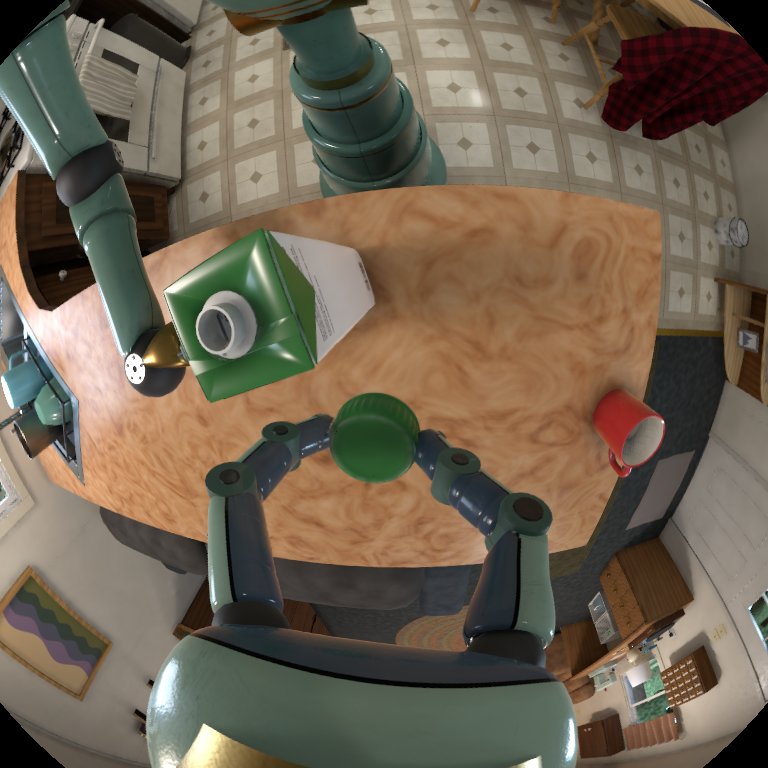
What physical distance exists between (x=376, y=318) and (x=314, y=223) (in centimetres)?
13.3

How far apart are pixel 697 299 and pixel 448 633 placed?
3647 mm

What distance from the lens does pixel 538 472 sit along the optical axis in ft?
1.312

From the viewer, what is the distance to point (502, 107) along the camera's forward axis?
2.707 feet

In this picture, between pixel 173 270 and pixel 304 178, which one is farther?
pixel 304 178

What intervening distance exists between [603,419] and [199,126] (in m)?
1.932

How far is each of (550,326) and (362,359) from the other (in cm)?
23.3

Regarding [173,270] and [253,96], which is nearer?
[173,270]

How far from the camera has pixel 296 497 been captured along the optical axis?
0.463m

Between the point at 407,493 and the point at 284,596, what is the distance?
66.8 centimetres

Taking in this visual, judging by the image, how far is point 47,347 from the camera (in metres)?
0.421

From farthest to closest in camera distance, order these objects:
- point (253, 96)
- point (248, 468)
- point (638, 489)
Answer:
point (638, 489) → point (253, 96) → point (248, 468)

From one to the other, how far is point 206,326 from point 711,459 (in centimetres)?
281.2

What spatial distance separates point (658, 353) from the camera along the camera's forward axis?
113.9cm

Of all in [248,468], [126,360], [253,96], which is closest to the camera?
[248,468]

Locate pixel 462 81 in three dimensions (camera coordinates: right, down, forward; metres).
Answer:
(0.338, -1.303, 0.792)

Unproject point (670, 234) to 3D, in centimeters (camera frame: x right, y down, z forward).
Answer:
(146.8, -76.6, 89.7)

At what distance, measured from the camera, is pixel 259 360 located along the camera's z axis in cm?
12.9

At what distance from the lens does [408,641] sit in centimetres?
257.4

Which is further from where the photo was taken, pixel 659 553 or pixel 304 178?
pixel 659 553

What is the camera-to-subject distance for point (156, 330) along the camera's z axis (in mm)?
223

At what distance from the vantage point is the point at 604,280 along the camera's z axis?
0.287m

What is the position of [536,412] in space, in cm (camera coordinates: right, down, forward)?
(20.2, 3.8, 36.3)
